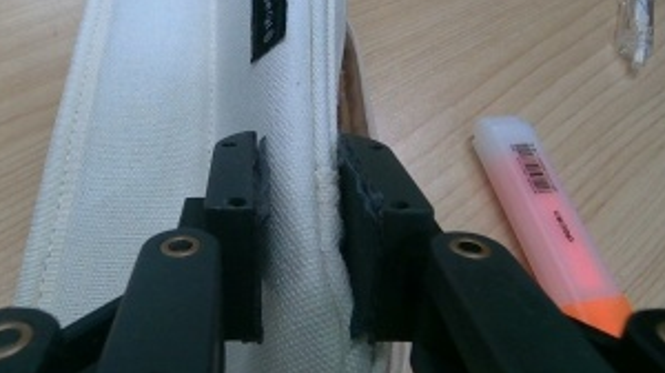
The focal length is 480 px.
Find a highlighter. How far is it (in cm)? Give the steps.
Position in the image: (573, 276)
Opposite edges: (521, 243), (576, 212)
Apparent span = sqrt((576 - 521)**2 + (243 - 212)**2) = 63 px
True span ~ 2.3 cm
Distance from the camera = focal length * true span / apparent span = 480 * 2.3 / 63 = 17.5 cm
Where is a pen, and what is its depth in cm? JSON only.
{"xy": [635, 32], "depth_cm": 25.6}
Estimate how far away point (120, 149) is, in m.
0.180
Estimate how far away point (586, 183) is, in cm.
20.8
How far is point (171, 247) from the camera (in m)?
0.077
